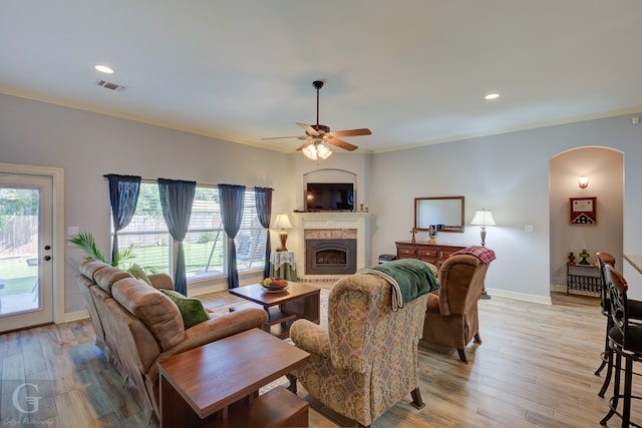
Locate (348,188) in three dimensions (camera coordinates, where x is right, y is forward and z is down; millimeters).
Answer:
(628, 6566, -571)

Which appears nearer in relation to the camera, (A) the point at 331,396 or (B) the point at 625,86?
(A) the point at 331,396

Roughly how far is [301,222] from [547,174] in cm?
455

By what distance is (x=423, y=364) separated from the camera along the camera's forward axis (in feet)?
9.37

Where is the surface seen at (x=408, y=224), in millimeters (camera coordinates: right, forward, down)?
(1897, 6230, 217)

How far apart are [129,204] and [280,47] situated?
3396 millimetres

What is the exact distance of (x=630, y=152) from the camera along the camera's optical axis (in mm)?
4090

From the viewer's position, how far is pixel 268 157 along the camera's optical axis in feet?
20.5

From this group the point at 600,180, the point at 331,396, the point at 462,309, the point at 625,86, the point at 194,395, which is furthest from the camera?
the point at 600,180

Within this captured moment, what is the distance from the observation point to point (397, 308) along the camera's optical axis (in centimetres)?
180

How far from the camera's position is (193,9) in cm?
213

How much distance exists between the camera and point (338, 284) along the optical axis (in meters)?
1.83

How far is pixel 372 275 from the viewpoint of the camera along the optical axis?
1834mm

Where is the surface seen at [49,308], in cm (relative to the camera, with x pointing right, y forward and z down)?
(-360, 382, 125)

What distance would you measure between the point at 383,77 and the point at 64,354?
14.7ft

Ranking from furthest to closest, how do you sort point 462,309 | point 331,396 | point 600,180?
1. point 600,180
2. point 462,309
3. point 331,396

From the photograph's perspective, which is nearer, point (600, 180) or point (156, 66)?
point (156, 66)

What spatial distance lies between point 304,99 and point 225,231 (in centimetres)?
301

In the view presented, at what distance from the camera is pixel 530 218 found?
16.0 feet

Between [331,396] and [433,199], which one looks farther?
[433,199]

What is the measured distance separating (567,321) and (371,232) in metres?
3.73

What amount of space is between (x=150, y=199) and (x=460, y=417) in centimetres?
493

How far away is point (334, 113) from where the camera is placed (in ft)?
14.1
